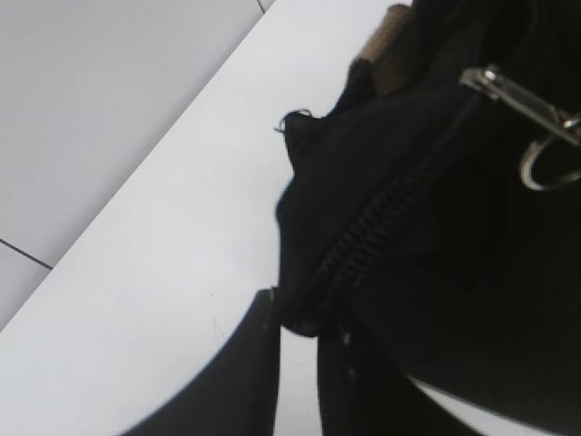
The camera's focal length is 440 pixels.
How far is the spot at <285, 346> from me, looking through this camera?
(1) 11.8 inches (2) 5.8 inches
(1)
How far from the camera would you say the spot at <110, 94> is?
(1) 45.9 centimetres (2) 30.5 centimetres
(1)
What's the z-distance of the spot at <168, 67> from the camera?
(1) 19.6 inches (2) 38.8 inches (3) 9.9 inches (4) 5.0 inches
(1)
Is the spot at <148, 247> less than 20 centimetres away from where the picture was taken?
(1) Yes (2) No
(2)
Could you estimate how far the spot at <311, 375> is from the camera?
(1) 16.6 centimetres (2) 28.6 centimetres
(2)
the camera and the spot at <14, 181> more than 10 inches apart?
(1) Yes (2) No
(1)
